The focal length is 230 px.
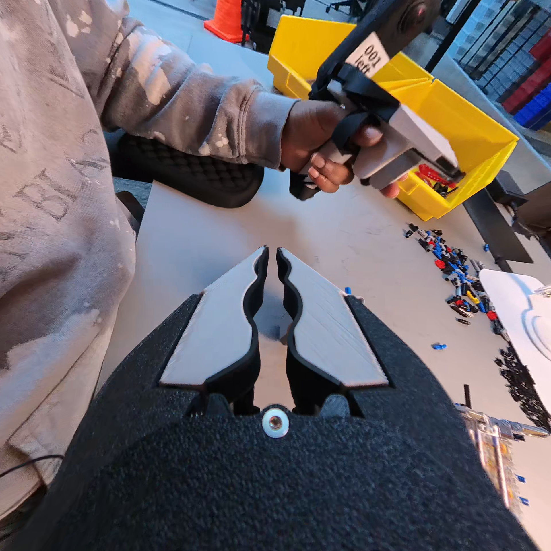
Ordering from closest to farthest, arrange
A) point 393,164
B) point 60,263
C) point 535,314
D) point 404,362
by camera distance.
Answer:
point 404,362
point 60,263
point 393,164
point 535,314

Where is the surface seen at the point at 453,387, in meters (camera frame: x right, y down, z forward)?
(0.210, 0.132, 0.273)

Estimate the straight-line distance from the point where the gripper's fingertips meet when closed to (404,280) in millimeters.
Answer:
259

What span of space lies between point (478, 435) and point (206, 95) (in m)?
0.441

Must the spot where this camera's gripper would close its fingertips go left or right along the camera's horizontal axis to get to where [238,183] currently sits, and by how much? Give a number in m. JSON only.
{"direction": "left", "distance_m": 0.049}

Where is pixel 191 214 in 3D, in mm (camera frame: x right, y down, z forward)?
(-103, -75, 284)

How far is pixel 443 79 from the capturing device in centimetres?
353.3

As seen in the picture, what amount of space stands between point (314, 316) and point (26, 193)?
19.6 centimetres

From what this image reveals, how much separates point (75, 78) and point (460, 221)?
586mm

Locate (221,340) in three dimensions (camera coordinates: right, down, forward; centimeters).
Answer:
(-1.8, 2.1, 7.6)

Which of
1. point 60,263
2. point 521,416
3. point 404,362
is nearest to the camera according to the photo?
point 404,362

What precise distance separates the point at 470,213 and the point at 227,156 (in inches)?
19.68

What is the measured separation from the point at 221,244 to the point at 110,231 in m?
0.112

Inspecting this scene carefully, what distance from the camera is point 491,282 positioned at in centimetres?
38.2

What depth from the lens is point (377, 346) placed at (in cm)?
7.5

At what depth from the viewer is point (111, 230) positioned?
0.618 feet

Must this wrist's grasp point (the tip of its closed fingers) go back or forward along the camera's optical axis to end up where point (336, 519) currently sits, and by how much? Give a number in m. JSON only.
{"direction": "back", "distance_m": 0.113}

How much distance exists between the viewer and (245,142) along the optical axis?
270mm

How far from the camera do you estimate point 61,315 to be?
0.505ft

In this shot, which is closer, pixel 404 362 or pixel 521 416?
pixel 404 362

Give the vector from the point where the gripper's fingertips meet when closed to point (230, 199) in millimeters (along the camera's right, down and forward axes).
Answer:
(-58, -83, 143)

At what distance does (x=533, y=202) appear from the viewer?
66.69 inches

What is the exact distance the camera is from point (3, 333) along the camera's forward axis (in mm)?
134

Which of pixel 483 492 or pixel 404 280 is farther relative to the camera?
pixel 404 280

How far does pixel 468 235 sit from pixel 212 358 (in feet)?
1.772

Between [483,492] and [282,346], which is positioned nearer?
[483,492]

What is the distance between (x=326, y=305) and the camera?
9.2cm
